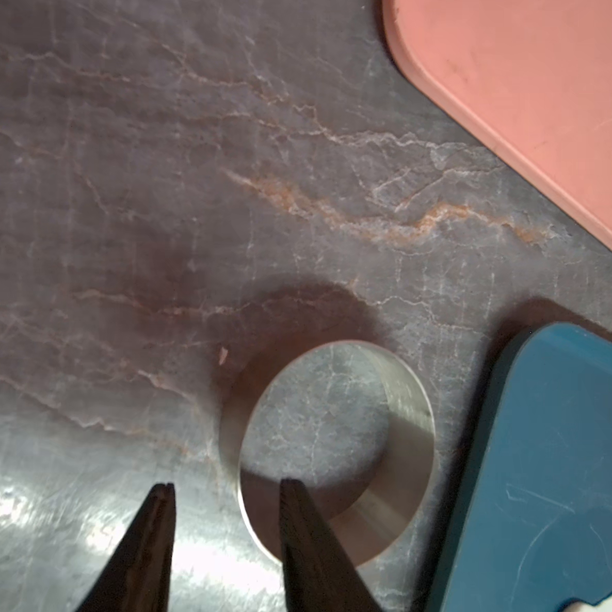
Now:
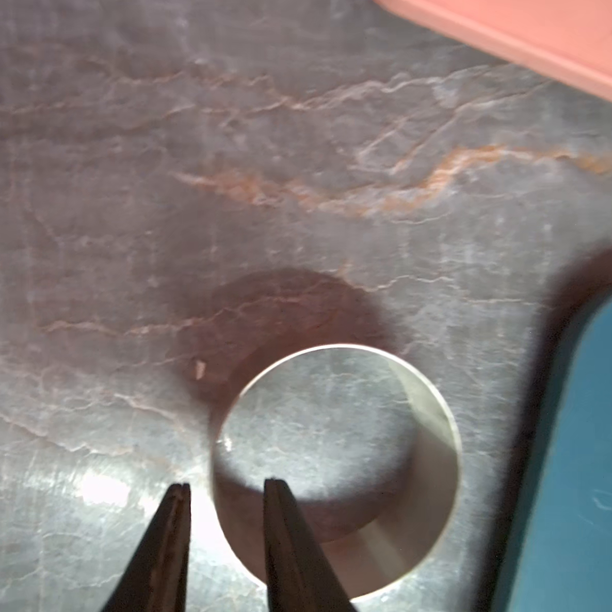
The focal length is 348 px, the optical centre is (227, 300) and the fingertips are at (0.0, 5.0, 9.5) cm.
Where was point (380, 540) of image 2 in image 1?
[352, 525]
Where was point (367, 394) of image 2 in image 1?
[358, 393]
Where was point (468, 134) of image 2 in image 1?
[449, 193]
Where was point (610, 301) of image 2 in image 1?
[531, 336]
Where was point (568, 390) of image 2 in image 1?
[502, 403]
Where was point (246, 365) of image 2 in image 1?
[264, 356]
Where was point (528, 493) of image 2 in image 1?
[468, 485]
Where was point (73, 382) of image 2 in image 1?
[97, 354]
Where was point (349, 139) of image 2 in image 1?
[368, 175]
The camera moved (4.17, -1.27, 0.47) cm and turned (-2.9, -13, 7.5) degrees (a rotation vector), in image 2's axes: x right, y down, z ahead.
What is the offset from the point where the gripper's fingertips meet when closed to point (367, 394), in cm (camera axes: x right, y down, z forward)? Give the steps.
Same point in image 1: (358, 393)
Lens distortion: small
With the camera's turn undone = (358, 393) rotated by (2.9, 13, -7.5) degrees = (468, 359)
Shift in x = 468 - 367 = 101 px
Pixels from centre = 468 - 227 = 241 px
Depth = (focal length * move right - pixels from centre * move ahead) / shift = (348 * 4.17 - 241 * 0.47) / 101 = (1451.16 - 113.27) / 101 = 1337.89 / 101 = 13.2 cm
Right of the camera ~ 5.3 cm
Down from the camera ~ 3.4 cm
From the fingertips = (right, down, depth) - fingertips = (5.3, 3.4, 13.2) - (0.0, 5.0, 9.5) = (5.3, -1.6, 3.7) cm
If I closed now, would that point be between the fingertips? no
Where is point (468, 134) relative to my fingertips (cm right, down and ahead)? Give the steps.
Same point in image 1: (449, 193)
Lens distortion: small
With the camera's turn undone = (449, 193) rotated by (2.9, 13, -7.5) degrees = (566, 109)
Shift in x = 566 - 468 = 98 px
Pixels from centre = 566 - 227 = 339 px
Depth = (focal length * move right - pixels from centre * move ahead) / shift = (348 * 4.17 - 339 * 0.47) / 98 = (1451.16 - 159.33) / 98 = 1291.83 / 98 = 13.2 cm
Right of the camera ~ 9.2 cm
Down from the camera ~ -5.9 cm
From the fingertips = (right, down, depth) - fingertips = (9.2, -5.9, 13.2) - (0.0, 5.0, 9.5) = (9.2, -10.9, 3.7) cm
If I closed now, would that point be between the fingertips? no
